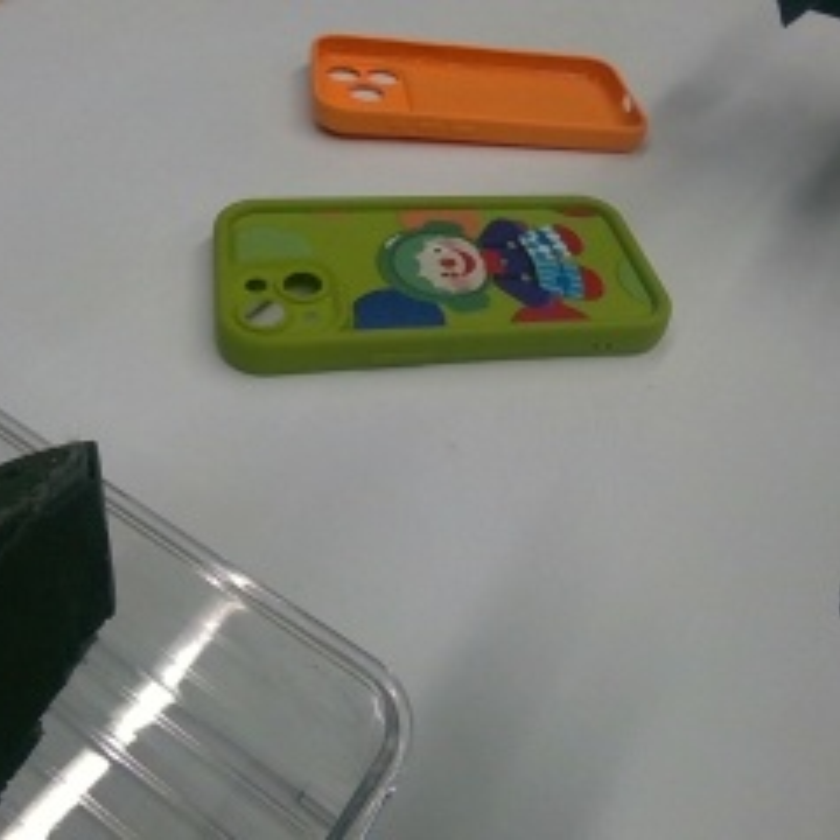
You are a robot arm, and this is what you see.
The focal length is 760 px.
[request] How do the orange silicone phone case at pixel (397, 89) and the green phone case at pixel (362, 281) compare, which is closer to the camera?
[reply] the green phone case
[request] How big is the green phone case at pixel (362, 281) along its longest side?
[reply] 15.0 centimetres
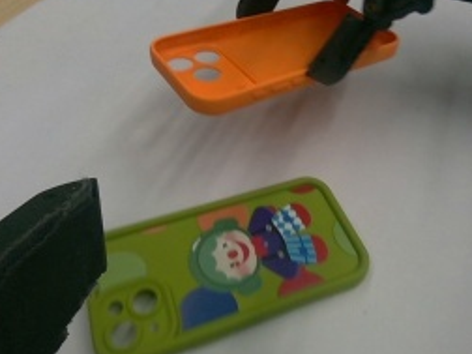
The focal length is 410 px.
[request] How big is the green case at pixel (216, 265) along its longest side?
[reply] 14.9 centimetres
